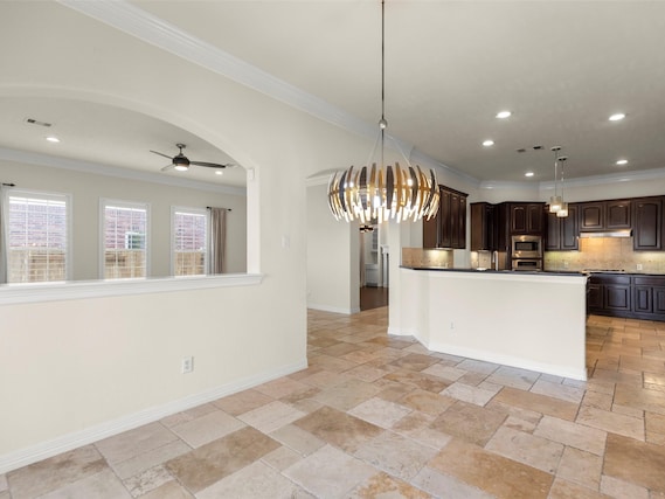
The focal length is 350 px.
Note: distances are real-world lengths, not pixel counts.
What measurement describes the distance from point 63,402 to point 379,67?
12.1ft

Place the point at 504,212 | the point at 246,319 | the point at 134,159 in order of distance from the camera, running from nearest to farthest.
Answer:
1. the point at 246,319
2. the point at 134,159
3. the point at 504,212

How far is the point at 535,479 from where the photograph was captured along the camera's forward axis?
204 cm

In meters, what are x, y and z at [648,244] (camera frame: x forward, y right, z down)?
(6.92, 6.41, -0.10)

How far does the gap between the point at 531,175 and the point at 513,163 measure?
1.44 m

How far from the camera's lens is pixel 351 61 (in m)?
3.23

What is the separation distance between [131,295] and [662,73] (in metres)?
5.15

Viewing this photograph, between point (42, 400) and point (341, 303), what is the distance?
5606 mm

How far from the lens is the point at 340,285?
7.58 m

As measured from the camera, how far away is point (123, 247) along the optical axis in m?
7.50

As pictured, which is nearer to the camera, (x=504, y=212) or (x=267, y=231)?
(x=267, y=231)

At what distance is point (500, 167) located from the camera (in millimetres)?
7007

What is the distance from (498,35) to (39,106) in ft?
16.3

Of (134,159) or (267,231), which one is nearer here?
(267,231)

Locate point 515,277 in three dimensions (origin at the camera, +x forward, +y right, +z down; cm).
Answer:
(407, 216, 33)

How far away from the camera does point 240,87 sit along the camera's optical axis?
11.2 feet

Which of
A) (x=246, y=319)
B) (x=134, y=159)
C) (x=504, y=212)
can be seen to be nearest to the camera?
(x=246, y=319)

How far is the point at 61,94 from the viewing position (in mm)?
2489

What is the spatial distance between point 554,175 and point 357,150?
17.7ft

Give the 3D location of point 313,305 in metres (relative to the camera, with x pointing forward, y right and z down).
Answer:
(8.12, -0.42, 1.29)

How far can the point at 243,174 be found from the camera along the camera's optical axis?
777cm

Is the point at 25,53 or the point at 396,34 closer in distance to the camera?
the point at 25,53

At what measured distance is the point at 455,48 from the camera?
2.98m
